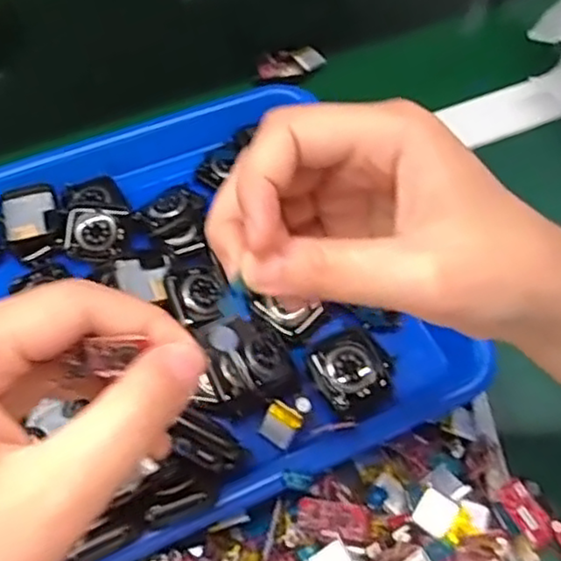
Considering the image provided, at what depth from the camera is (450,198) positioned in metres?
0.208

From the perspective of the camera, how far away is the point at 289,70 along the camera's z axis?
0.508 metres

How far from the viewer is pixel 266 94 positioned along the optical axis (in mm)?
454

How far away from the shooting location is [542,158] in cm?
49.2

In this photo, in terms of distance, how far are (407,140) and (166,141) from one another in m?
0.278

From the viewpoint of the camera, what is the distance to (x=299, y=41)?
86.56 inches

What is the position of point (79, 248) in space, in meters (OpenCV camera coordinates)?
(-0.123, -0.021, 0.394)

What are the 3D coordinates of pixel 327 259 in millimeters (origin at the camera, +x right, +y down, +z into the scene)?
(14, -8, 207)

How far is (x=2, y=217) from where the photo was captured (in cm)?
39.5

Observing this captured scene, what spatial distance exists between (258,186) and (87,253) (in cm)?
22.3

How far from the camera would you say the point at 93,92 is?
111.5 cm

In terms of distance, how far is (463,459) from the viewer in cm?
36.2

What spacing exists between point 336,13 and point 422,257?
214.9cm

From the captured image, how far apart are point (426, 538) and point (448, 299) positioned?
0.526 feet

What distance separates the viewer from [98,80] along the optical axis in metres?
1.112

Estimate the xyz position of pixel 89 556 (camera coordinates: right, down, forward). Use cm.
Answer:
(-8.4, 11.7, 30.0)

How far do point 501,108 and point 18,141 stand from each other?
0.862 m
